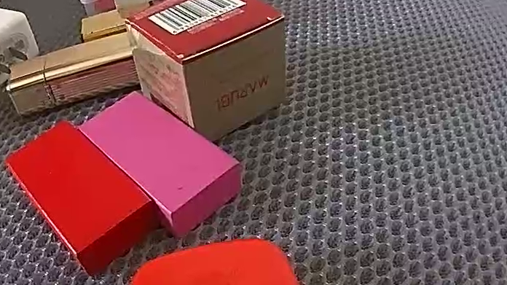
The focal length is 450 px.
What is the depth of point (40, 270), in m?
0.166
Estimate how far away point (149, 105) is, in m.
0.183
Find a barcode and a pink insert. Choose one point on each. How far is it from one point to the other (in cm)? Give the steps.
Barcode: pixel (179, 17), depth ≈ 17.3 cm
Pink insert: pixel (187, 175), depth ≈ 15.8 cm
Difference across the image ≈ 6.4 cm
Depth difference = 17.3 − 15.8 = 1.5 cm
Total distance = √(difference across the image² + depth difference²) = √(6.4² + 1.5²) = 6.6 cm
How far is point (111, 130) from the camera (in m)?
0.176
